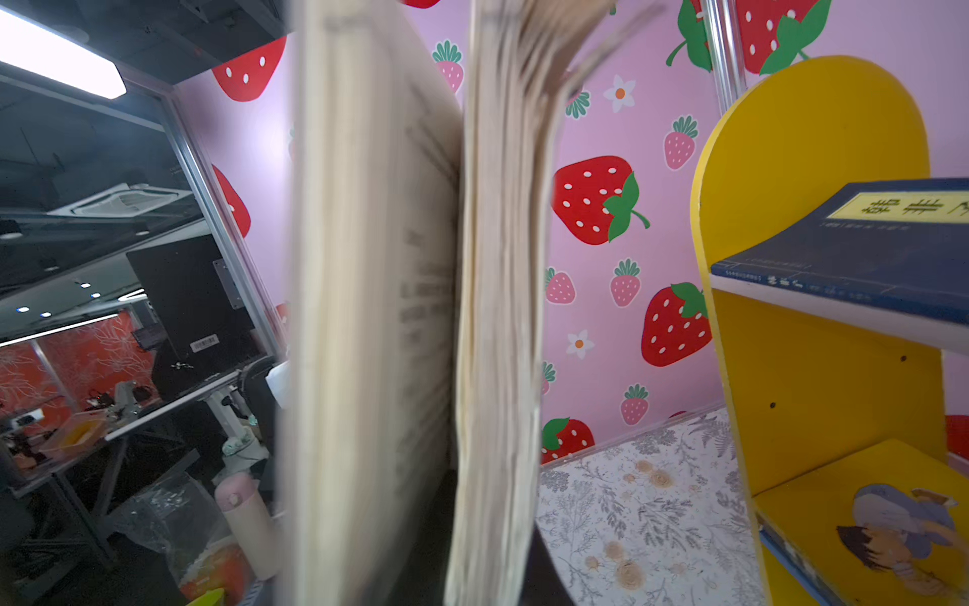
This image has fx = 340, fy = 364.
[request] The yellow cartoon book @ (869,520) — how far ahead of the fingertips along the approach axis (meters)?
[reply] 0.110
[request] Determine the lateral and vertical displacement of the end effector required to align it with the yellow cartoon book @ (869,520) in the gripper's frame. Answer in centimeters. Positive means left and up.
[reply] [-33.1, -19.9]
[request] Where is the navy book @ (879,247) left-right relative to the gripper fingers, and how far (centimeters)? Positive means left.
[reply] -25.2
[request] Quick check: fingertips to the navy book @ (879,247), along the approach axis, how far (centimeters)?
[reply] 13.7
